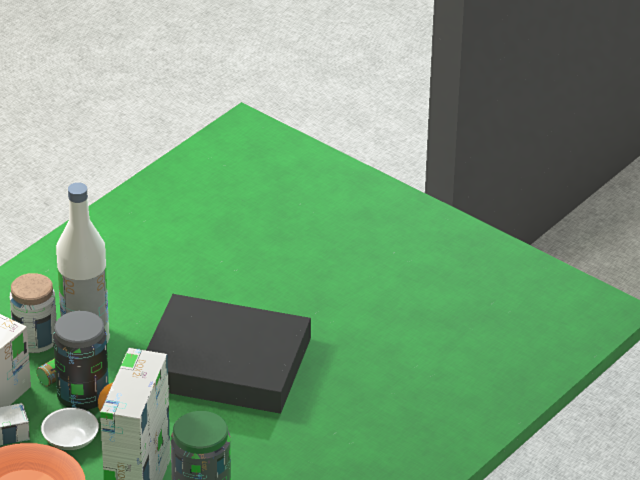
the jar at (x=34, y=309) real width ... 7 centimeters
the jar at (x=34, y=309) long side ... 13 centimeters
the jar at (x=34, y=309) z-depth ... 417 centimeters
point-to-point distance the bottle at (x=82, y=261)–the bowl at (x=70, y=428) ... 26 centimeters
